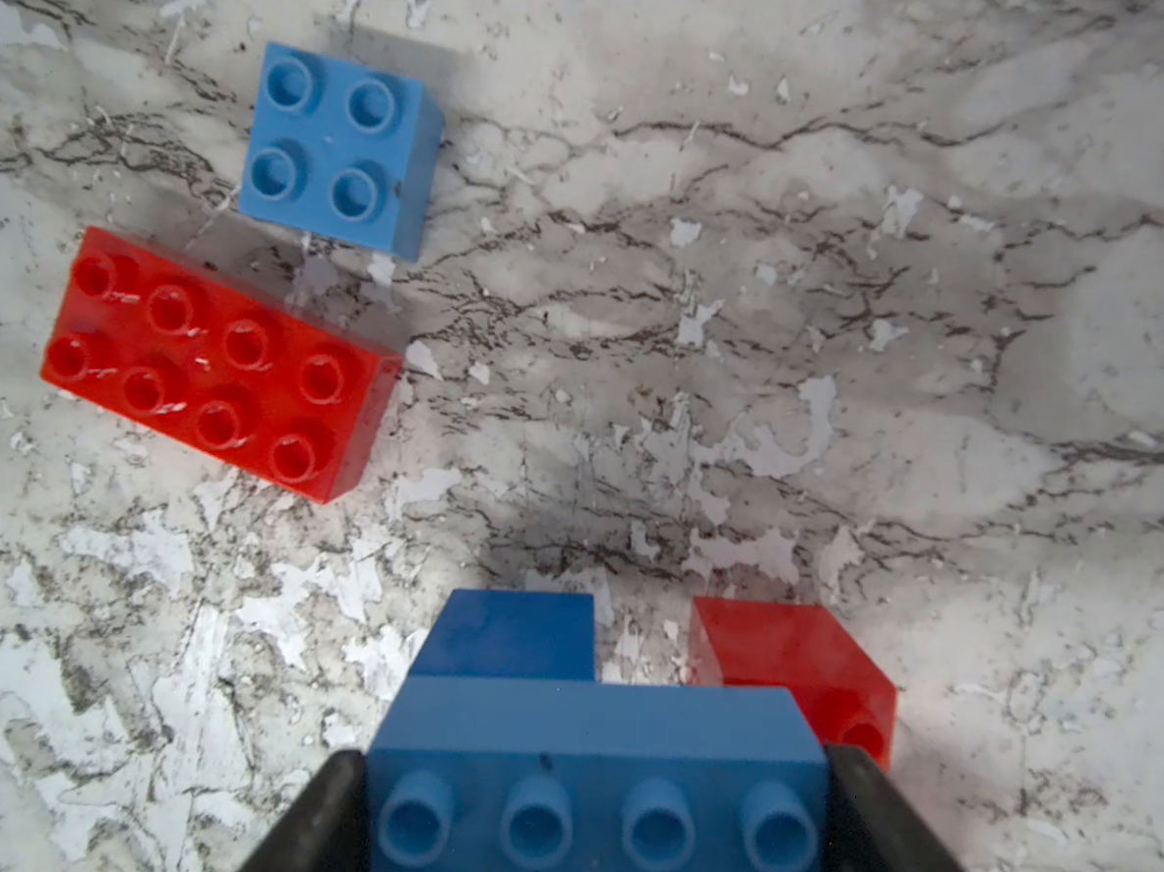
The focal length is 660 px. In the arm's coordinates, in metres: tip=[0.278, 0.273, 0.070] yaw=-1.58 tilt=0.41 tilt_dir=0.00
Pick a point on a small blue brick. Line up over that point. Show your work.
Small blue brick: pixel (347, 123)
Going straight down, the gripper lands at: (583, 794)
Error right in the image ≈ -0.048 m
Error up in the image ≈ 0.103 m
Image right, in the arm's axes = (cos(yaw), sin(yaw)) = (cos(-1.58), sin(-1.58)) = (-0.009, -1.000)
Image up, in the arm's axes = (-sin(yaw), cos(yaw)) = (1.000, -0.009)
Move = error right × image right + error up × image up = -0.048 × (-0.009, -1.000) + 0.103 × (1.000, -0.009) = (0.103, 0.047) m
Target = tip + move = (0.278, 0.273) + (0.103, 0.047) = (0.381, 0.320) m
Length of the move = √(0.103² + 0.047²) = 0.113 m
Lined up already (within 0.02 m)? 0.113 ≥ 0.02, so no
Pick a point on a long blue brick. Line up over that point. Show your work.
Long blue brick: pixel (511, 635)
Going straight down, the gripper lands at: (583, 794)
Error right in the image ≈ -0.014 m
Error up in the image ≈ 0.011 m
Image right, in the arm's axes = (cos(yaw), sin(yaw)) = (cos(-1.58), sin(-1.58)) = (-0.009, -1.000)
Image up, in the arm's axes = (-sin(yaw), cos(yaw)) = (1.000, -0.009)
Move = error right × image right + error up × image up = -0.014 × (-0.009, -1.000) + 0.011 × (1.000, -0.009) = (0.011, 0.014) m
Target = tip + move = (0.278, 0.273) + (0.011, 0.014) = (0.289, 0.287) m
Length of the move = √(0.011² + 0.014²) = 0.018 m
Lined up already (within 0.02 m)? 0.018 < 0.02, so yes
